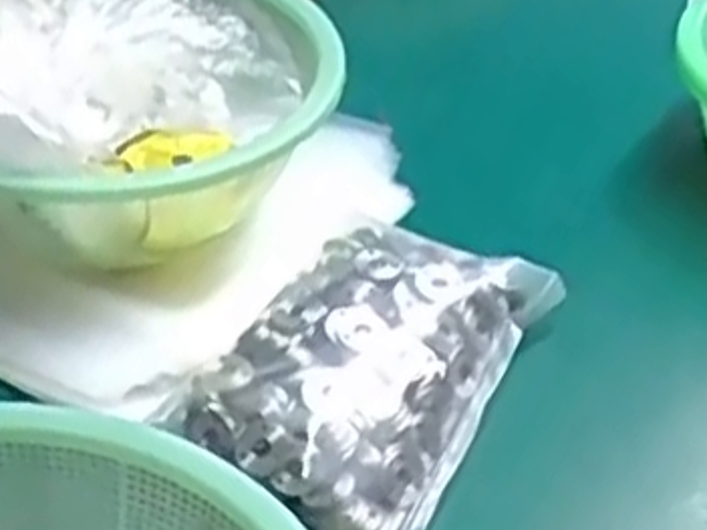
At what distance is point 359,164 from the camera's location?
21.85 inches

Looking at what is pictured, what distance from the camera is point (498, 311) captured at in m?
0.472

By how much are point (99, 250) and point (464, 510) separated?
166mm

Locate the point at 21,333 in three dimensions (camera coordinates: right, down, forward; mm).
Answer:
(-118, 24, 471)

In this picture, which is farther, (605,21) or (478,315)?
(605,21)

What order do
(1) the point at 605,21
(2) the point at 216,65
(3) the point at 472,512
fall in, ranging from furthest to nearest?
(1) the point at 605,21 > (2) the point at 216,65 > (3) the point at 472,512

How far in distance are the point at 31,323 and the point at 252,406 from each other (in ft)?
0.339

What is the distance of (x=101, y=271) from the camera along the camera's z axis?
50.5 cm

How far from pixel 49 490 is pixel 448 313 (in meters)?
0.158

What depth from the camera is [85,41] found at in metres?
0.552

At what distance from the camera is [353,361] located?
43.1 cm

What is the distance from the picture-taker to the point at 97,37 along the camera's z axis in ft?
1.810

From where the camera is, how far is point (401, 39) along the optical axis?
2.404ft

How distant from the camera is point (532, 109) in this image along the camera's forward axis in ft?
2.331

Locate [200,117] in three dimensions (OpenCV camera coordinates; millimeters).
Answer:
(-60, -58, 531)

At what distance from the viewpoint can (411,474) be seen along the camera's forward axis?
418mm

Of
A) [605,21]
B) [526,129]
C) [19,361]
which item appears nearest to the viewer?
[19,361]

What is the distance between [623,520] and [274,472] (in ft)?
0.369

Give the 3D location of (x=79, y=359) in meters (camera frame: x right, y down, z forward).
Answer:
(-0.095, 0.033, 0.461)

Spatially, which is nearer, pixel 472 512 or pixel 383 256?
pixel 472 512

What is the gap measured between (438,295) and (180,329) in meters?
0.092

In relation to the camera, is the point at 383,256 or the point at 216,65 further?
the point at 216,65

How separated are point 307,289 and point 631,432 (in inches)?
4.76
